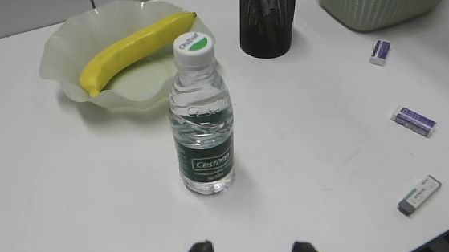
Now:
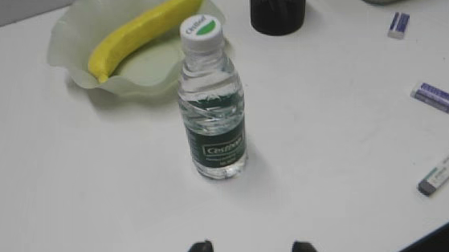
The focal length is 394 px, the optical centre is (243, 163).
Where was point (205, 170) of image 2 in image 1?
[192, 185]
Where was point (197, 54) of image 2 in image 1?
[189, 69]
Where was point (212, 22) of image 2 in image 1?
[204, 39]
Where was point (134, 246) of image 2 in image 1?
out of view
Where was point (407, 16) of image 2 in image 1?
[388, 44]
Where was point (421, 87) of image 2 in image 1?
[401, 112]
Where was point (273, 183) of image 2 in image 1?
[259, 199]
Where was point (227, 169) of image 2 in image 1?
[214, 185]
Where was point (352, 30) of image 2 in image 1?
[336, 55]
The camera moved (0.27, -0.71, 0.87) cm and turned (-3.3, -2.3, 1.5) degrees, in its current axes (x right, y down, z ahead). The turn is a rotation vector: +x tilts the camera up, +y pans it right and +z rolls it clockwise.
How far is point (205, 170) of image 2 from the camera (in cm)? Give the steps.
Match in image 1: (192, 185)
Lens distortion: small
Corrected for the turn = (192, 185) rotated by (3.3, 2.3, -1.5) degrees = (208, 163)
Shift in y = 163 - 170 = -7 px, too small to triangulate
Depth ≈ 39.0 cm
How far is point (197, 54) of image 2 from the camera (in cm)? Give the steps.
Match in image 1: (189, 69)
Lens distortion: small
Corrected for the turn = (189, 69) rotated by (3.3, 2.3, -1.5) degrees = (202, 46)
Shift in y = 46 - 54 = -8 px, too small to triangulate
Depth ≈ 29.2 cm
